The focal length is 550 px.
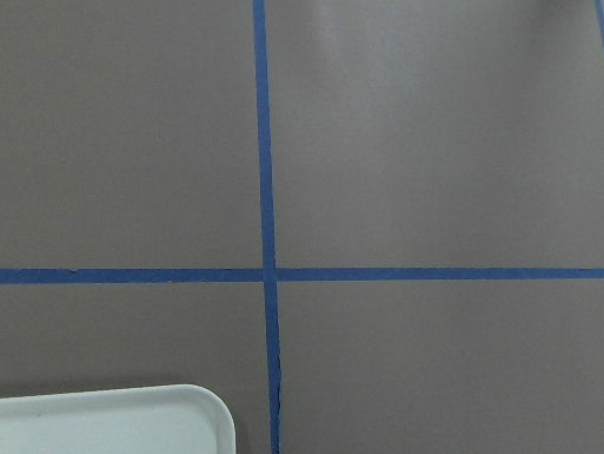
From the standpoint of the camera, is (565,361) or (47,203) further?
(565,361)

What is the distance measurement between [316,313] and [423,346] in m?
0.094

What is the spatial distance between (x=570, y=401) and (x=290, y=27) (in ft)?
1.323

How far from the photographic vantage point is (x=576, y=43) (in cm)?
58.2

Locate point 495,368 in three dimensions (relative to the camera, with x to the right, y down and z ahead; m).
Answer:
(0.161, 0.118, 0.446)

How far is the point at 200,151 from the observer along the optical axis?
0.421m

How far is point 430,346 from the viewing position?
43.5 centimetres

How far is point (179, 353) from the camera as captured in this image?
0.377 m

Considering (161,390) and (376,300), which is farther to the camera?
(376,300)

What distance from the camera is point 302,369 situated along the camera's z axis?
399mm

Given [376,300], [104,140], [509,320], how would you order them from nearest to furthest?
[104,140]
[376,300]
[509,320]

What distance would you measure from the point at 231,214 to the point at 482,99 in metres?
0.273

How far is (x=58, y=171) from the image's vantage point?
0.386 m

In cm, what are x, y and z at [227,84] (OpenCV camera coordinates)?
(-5.9, -11.3, 44.3)

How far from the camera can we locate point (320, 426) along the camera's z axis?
39.2cm

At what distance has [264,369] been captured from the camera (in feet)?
1.282

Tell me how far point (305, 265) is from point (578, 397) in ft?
0.890

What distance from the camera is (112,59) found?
41.9 centimetres

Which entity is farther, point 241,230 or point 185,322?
point 241,230

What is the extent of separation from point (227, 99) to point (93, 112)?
0.325 ft

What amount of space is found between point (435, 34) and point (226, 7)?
0.199m

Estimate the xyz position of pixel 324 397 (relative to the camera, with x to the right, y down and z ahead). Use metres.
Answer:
(0.016, 0.125, 0.398)

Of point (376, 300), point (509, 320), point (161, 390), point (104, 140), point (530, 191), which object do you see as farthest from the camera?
point (530, 191)
